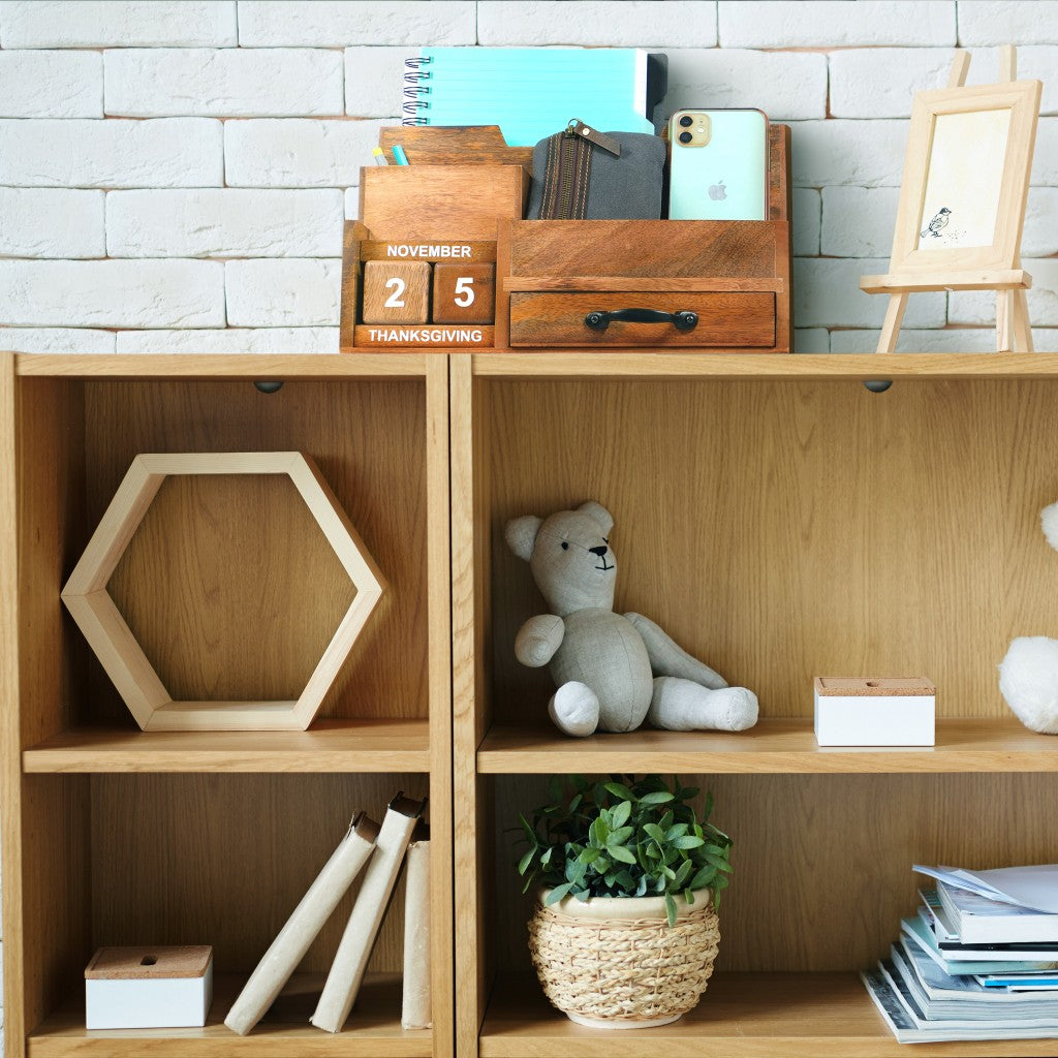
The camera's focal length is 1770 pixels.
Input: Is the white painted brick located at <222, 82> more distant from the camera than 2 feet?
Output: yes
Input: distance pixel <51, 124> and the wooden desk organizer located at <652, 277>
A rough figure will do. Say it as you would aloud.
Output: two feet
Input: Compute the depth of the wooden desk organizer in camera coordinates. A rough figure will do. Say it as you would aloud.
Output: five feet
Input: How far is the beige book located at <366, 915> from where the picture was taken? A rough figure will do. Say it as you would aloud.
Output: five feet
